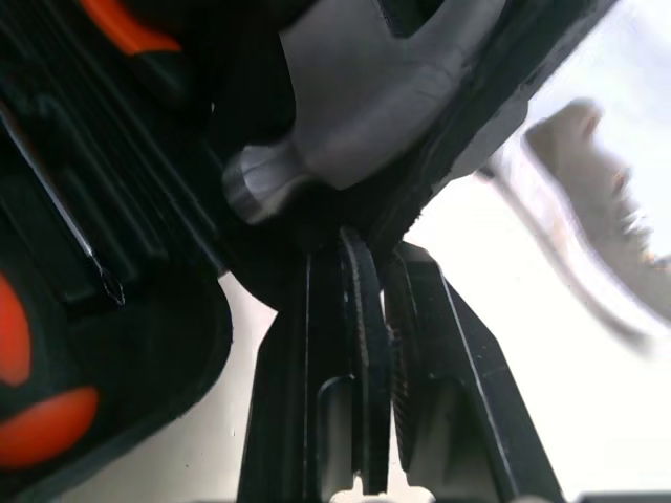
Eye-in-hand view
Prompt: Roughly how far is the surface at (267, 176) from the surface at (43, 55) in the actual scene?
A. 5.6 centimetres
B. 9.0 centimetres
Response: B.

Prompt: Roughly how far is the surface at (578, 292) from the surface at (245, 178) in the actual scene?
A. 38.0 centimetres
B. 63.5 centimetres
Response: A.

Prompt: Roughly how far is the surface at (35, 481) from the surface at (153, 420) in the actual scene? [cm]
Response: 2.1 centimetres

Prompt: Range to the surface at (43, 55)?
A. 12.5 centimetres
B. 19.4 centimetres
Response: A.

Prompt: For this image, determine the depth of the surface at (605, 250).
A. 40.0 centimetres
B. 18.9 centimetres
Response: A.

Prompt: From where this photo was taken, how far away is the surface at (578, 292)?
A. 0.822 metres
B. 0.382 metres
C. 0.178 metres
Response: B.

